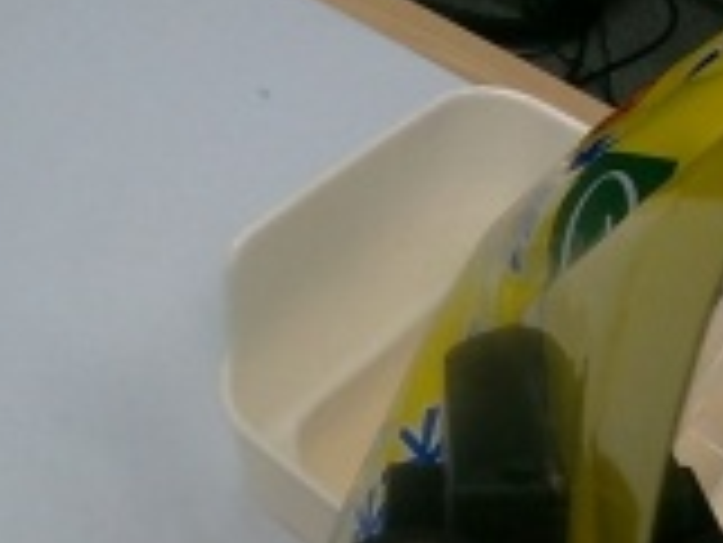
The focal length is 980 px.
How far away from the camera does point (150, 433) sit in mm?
332

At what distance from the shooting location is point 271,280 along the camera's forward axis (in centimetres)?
28.5

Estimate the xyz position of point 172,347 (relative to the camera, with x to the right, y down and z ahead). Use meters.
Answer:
(-0.068, 0.028, 0.359)

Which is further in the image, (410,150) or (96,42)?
(96,42)

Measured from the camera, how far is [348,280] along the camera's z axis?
318 mm

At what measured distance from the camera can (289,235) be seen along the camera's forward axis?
0.287m

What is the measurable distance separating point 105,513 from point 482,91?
0.184 m

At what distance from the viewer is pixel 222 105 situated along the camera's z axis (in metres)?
0.463

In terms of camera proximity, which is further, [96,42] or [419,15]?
[419,15]

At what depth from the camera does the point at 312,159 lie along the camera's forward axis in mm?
441

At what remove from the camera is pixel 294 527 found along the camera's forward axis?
0.302 metres

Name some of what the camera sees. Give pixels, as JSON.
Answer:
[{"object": "pouch", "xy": [693, 253]}]

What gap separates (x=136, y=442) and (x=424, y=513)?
0.844 ft

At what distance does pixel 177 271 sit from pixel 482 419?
1.012ft

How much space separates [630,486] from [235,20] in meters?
0.469

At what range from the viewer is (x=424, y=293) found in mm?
353

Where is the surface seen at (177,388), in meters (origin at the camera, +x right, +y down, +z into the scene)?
(-0.064, 0.042, 0.347)

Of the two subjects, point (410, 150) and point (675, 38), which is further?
point (675, 38)
